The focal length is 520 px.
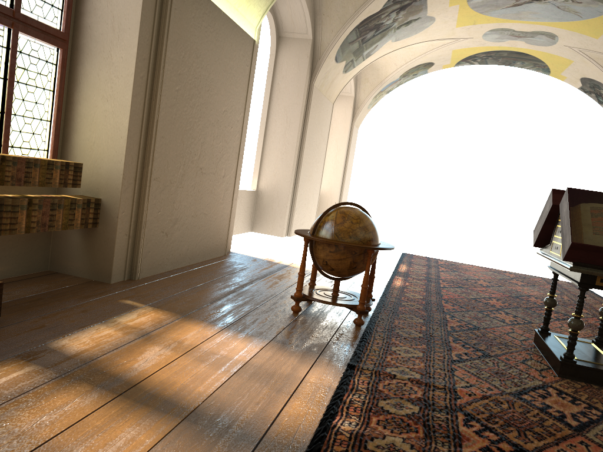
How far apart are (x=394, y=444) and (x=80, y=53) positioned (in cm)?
569

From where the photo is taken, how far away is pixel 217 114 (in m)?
8.47

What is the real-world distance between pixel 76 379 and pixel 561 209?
493 cm

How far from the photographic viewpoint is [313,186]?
53.6 ft

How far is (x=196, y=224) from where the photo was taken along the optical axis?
841 cm

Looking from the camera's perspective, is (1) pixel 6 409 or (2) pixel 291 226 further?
(2) pixel 291 226

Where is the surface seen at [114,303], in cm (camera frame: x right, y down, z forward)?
(-203, 73, 568)

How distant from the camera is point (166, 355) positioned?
442 cm

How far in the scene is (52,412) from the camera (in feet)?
10.5

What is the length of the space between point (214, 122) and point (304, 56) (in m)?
6.15

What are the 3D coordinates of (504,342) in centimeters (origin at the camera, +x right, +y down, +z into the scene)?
(250, 131, 643)

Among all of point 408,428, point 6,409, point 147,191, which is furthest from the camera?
point 147,191

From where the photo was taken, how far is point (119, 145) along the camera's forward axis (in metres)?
6.32

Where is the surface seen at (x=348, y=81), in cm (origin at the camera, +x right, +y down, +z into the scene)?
(153, -506, 1704)

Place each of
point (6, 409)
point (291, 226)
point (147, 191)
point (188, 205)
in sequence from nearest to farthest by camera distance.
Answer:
point (6, 409)
point (147, 191)
point (188, 205)
point (291, 226)

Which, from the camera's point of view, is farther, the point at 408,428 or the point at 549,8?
the point at 549,8

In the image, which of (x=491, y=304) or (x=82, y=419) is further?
(x=491, y=304)

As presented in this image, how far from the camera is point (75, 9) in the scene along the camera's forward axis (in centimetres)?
633

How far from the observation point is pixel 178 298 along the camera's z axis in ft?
20.6

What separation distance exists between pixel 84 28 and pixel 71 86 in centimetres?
71

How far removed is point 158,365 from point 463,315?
4910 millimetres

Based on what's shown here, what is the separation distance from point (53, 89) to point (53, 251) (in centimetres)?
200

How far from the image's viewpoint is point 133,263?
685cm
